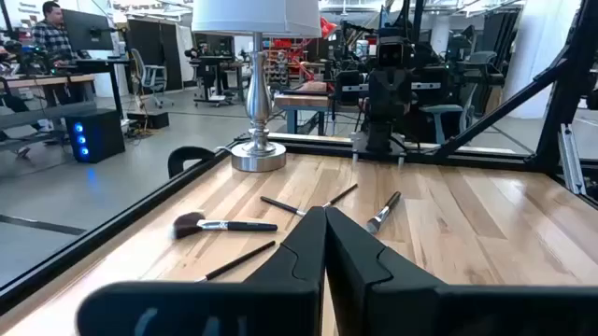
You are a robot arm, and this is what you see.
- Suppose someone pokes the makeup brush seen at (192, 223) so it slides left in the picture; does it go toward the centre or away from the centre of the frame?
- away from the centre
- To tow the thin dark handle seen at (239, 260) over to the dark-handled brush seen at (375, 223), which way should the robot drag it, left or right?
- right
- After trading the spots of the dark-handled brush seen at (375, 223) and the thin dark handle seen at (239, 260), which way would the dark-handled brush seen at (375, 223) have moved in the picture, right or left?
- left
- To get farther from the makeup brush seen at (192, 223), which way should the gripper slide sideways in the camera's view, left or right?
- right
